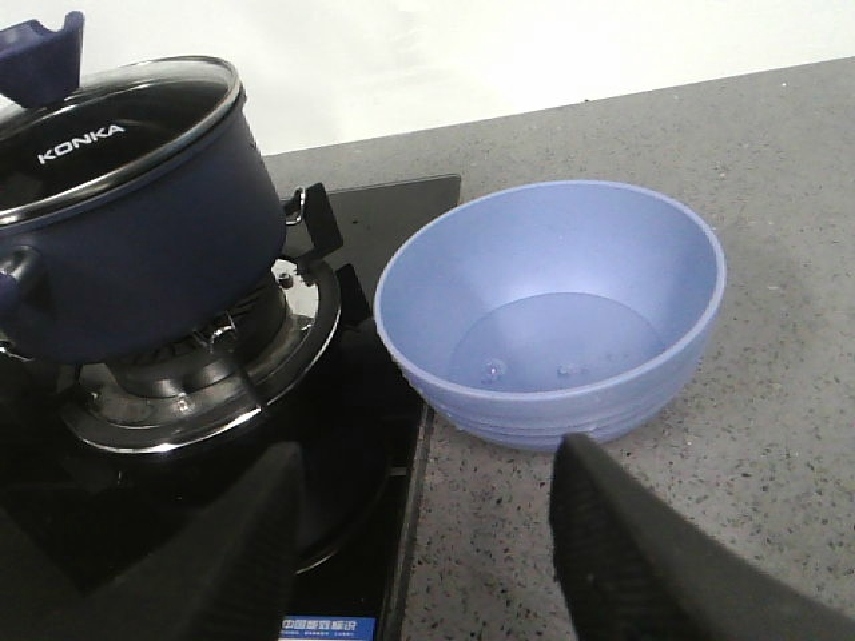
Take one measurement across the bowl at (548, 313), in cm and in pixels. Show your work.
Physical size ≈ 13.6 cm
Edges: (384, 345), (725, 284)
Apparent size = sqrt((725 - 384)^2 + (345 - 284)^2) = 346 px
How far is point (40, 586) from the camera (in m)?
0.30
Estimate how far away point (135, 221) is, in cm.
28.2
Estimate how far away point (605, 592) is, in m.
0.09
